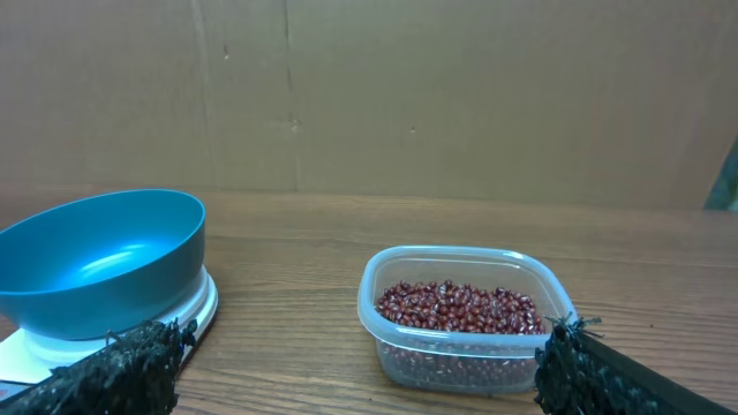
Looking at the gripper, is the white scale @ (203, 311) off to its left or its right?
Left
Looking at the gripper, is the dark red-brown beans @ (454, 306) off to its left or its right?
Right
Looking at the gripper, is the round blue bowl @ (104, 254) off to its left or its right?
Left
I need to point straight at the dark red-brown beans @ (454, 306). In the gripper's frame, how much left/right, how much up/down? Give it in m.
Right 0.074 m / down 0.136 m
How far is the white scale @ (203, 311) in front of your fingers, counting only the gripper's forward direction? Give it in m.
~0.197 m
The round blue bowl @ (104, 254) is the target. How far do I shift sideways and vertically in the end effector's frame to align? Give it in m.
Left 0.268 m / down 0.131 m
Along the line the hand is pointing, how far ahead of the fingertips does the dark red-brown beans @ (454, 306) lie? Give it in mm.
~180 mm
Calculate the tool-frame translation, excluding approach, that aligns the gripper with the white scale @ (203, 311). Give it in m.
Left 0.150 m / down 0.159 m
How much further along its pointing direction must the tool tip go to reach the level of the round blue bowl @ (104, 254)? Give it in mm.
~249 mm
